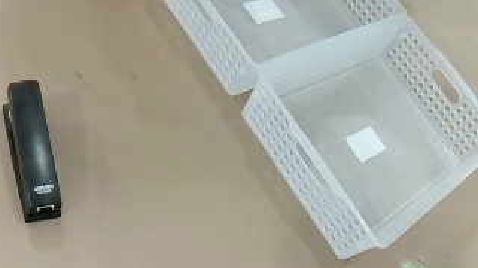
1. What's the end-to-end length of the small black stapler? Tell me briefly.
About 4.7in, I think.
